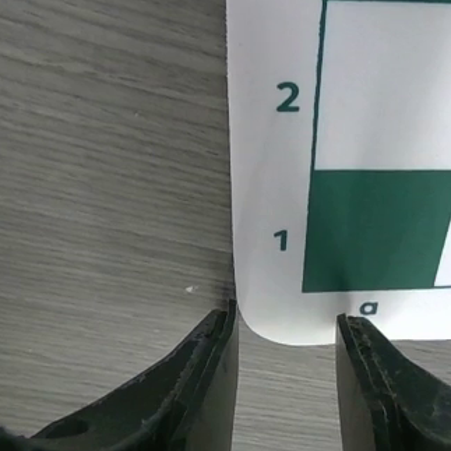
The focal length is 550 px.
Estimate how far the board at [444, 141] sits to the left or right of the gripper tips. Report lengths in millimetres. right by 36
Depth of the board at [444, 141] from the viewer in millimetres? 126
